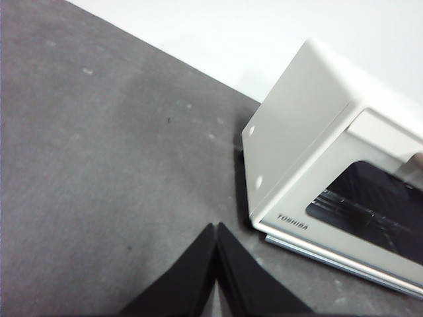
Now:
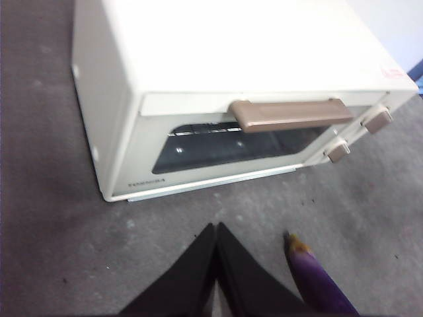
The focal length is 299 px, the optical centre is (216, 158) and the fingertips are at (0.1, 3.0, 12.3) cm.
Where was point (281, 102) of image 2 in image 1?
out of view
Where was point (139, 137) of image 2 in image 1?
[328, 155]
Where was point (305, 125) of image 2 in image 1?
out of view
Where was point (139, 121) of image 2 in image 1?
[340, 136]
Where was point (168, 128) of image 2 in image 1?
[353, 159]
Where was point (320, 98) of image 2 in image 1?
out of view
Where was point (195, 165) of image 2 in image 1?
[342, 225]
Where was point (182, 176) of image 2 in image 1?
[322, 232]
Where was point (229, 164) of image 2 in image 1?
[368, 245]
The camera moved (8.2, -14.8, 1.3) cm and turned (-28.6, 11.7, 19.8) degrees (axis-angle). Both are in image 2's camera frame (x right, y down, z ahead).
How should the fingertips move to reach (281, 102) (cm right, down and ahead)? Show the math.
In image 1: out of view, so can't triangulate
Depth by eye ≈ 26.8 cm
Right of the camera = (x - centre x) × depth / focal length = (281 - 216) × 26.8 / 299 = 5.8 cm
Down from the camera = (y - centre y) × depth / focal length = (102 - 158) × 26.8 / 299 = -5.0 cm
From the fingertips = (right, down, depth) - fingertips = (5.8, -5.0, 26.8) - (0.1, 3.0, 12.3) = (5.7, -8.0, 14.5) cm
Between the fingers? no
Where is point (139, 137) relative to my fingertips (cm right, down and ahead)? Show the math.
In image 1: (328, 155)
Lens distortion: small
With the camera's turn undone = (328, 155) rotated by (28.6, -11.7, -19.8) degrees = (239, -36)
Parallax in y = -36 - 137 = -173 px
Pixels from centre = -36 - 158 = -194 px
Depth = (focal length × move down - pixels from centre × move ahead) / parallax = (299 × (-14.8) - (-194) × 1.3) / (-173) = (-4425.2 - (-252.2)) / (-173) = -4173 / (-173) = 24.1 cm
Right of the camera = (x - centre x) × depth / focal length = (139 - 216) × 24.1 / 299 = -6.2 cm
Down from the camera = (y - centre y) × depth / focal length = (137 - 158) × 24.1 / 299 = -1.7 cm
From the fingertips = (right, down, depth) - fingertips = (-6.2, -1.7, 24.1) - (0.1, 3.0, 12.3) = (-6.3, -4.7, 11.8) cm
Between the fingers? no
